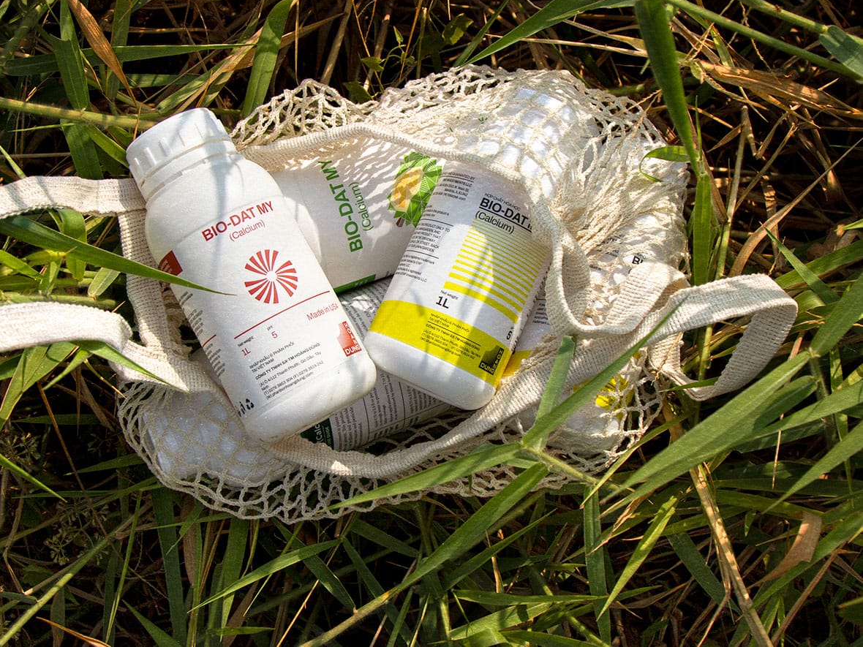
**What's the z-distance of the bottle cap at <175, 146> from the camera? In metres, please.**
0.689 metres

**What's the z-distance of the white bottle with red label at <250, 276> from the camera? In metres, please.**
0.690 metres

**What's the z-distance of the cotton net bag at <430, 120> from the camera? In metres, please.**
0.790 metres

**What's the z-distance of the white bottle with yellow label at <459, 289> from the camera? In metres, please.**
0.711 metres

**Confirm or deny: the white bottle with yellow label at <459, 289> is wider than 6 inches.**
no

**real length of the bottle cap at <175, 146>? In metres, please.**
0.066 metres

